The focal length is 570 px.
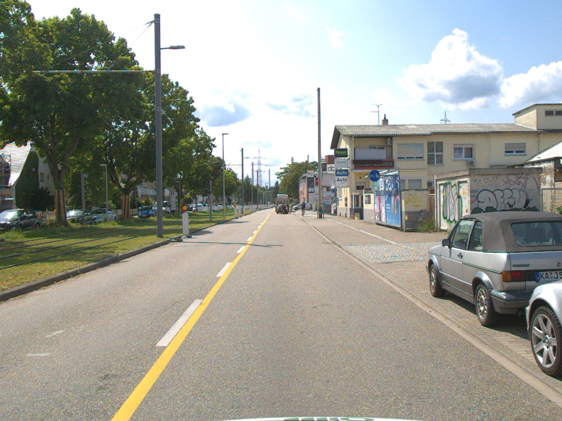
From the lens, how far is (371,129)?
51.4 metres

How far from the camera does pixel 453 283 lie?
29.2 ft

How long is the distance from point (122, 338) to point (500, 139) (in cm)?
5093

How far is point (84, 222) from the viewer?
144 ft

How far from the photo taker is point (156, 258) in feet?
56.0

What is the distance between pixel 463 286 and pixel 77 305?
609 centimetres

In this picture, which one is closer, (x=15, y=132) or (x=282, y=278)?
(x=282, y=278)

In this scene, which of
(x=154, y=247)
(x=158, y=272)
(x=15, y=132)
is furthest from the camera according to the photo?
(x=15, y=132)

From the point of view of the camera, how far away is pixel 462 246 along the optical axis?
27.5 ft

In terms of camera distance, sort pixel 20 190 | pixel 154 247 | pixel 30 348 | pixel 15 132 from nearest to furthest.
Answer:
1. pixel 30 348
2. pixel 154 247
3. pixel 15 132
4. pixel 20 190

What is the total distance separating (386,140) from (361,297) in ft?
142

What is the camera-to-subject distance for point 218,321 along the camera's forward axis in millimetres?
7509

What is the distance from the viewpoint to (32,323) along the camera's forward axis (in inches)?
313

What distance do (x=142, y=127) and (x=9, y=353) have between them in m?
46.7

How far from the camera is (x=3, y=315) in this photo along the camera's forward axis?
8.73 meters

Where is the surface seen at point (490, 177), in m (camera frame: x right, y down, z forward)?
(8.63, -1.29, 23.04)

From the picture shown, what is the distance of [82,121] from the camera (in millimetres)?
39243

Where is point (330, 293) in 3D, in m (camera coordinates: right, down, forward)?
(0.86, 1.37, 9.85)

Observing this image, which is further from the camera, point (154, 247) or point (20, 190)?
point (20, 190)

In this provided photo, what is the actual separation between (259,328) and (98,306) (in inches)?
125

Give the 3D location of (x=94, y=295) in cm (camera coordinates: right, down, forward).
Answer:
(-335, 146, 1033)

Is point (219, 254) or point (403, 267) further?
point (219, 254)

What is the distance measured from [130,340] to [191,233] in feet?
72.6
